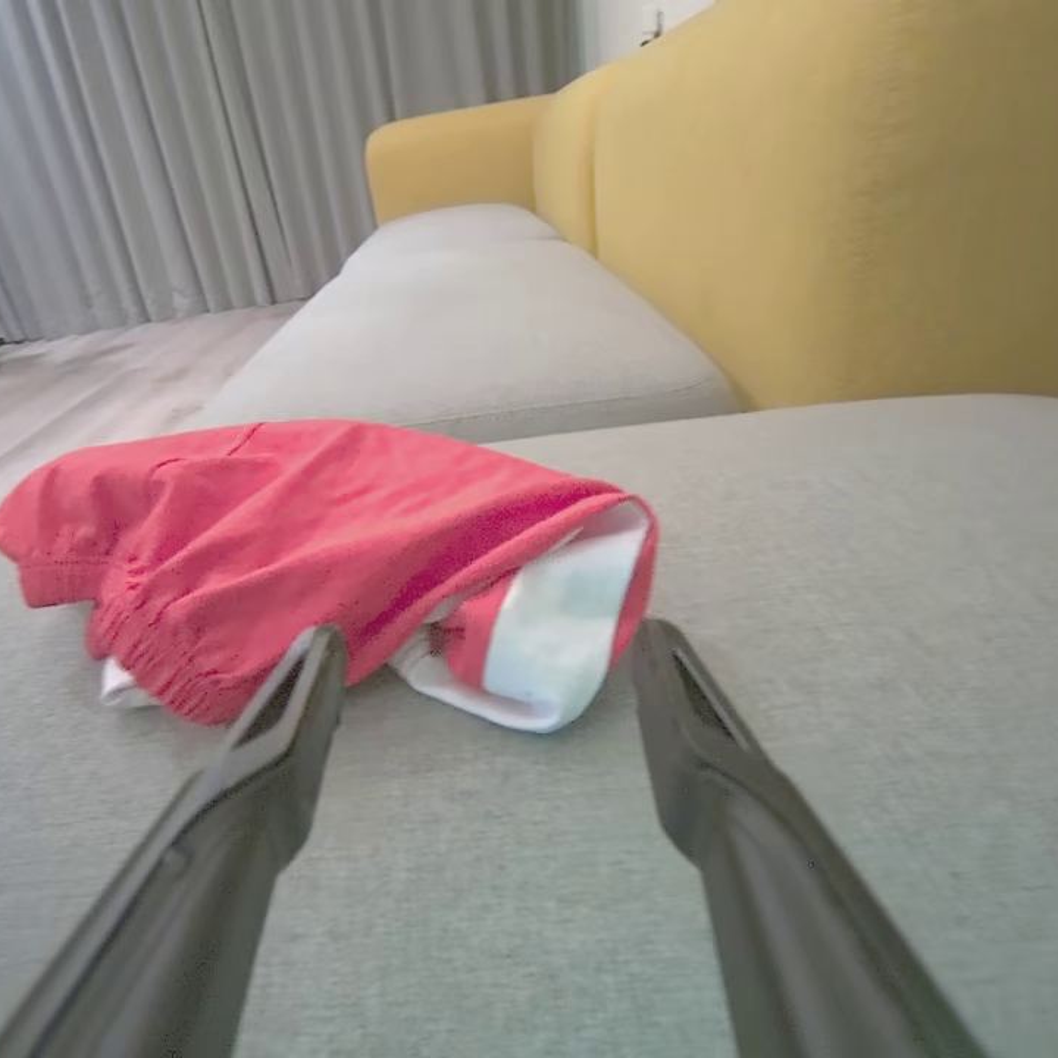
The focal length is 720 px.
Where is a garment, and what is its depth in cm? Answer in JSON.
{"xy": [232, 534], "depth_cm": 23.0}
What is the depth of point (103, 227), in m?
3.454
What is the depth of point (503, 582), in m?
0.223
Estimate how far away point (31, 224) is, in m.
3.426
